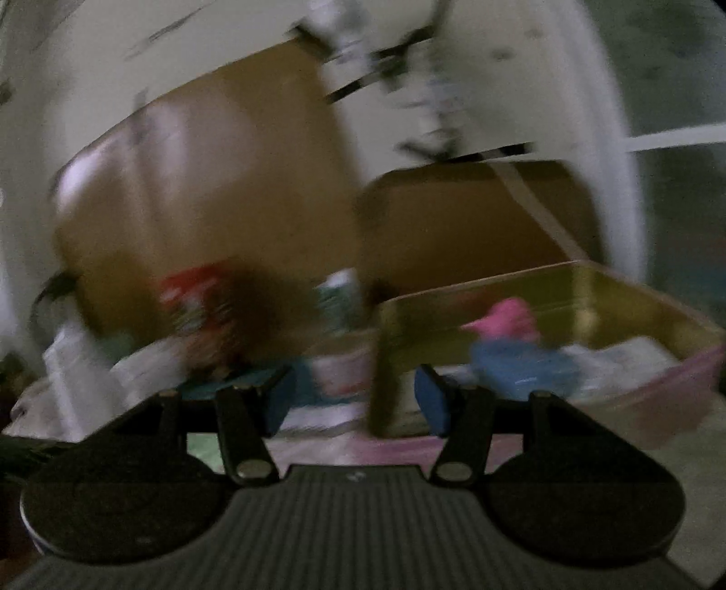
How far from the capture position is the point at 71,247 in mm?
598

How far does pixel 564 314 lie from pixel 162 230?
2.278 feet

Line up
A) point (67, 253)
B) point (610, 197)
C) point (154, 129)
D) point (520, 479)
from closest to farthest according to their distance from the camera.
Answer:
1. point (520, 479)
2. point (610, 197)
3. point (154, 129)
4. point (67, 253)

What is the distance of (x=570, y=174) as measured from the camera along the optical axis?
1.378ft

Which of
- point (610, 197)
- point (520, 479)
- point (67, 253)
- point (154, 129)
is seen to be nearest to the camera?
point (520, 479)

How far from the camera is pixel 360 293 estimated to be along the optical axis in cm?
53.2

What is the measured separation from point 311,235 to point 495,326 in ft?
1.02

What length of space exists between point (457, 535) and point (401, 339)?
1.371ft

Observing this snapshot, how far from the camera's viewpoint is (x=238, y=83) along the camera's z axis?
480 mm

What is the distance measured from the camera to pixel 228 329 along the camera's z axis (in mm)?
522

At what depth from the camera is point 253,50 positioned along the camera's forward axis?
468mm

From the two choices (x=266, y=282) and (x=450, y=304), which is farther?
(x=266, y=282)

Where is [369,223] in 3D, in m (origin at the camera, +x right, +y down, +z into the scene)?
(0.025, -0.104, 0.508)

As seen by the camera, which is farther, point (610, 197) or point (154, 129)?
point (154, 129)

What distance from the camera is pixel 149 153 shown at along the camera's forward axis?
1.737 feet

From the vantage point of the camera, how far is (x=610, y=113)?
1.169 ft

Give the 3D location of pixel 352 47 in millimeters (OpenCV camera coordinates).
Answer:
(-1, -337, 378)

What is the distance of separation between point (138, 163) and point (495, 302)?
68.2 centimetres

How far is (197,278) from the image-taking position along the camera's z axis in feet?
1.53

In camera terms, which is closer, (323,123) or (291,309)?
(323,123)

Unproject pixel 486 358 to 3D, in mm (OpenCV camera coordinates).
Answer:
(133, 66, 315)

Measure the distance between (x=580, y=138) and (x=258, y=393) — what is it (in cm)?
59.0

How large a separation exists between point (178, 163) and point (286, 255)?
274mm
